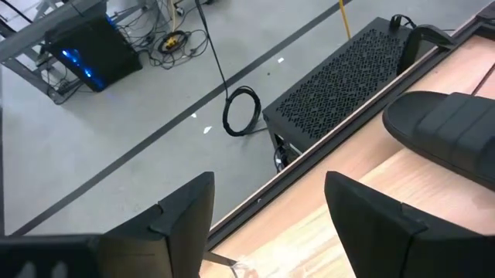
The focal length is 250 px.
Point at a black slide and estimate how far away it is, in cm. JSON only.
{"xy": [438, 123], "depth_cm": 30.3}
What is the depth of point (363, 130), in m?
0.420
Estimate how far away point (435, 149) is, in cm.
30.3
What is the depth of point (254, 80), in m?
1.708
